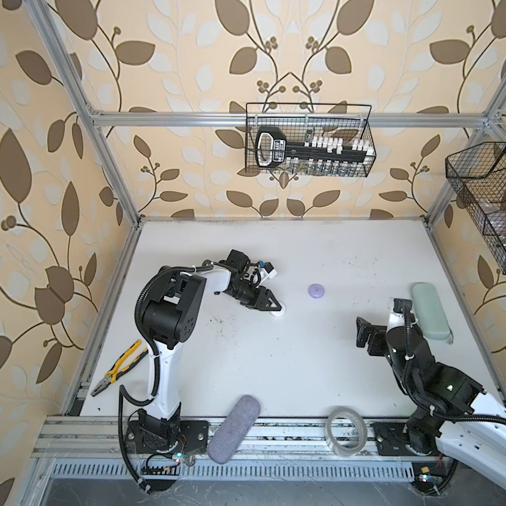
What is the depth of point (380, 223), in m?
1.22
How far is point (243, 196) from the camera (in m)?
1.18
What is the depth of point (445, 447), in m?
0.62
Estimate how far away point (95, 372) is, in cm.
86.7
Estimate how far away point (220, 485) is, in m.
0.70
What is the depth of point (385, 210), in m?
1.24
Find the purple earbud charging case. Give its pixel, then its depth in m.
(316, 291), 1.000 m
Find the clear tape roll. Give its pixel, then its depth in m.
(338, 449), 0.709 m
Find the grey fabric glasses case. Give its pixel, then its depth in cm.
(242, 416), 75.2 cm
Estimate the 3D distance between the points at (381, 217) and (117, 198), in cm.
102.3
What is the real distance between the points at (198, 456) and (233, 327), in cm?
33.7
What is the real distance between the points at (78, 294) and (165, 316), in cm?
50.3
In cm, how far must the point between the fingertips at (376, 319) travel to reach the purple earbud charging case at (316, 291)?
24.5
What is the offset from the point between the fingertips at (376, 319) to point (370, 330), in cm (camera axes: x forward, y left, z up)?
-8.4, 4.4, -0.6
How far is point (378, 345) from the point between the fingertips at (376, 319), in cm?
10.3
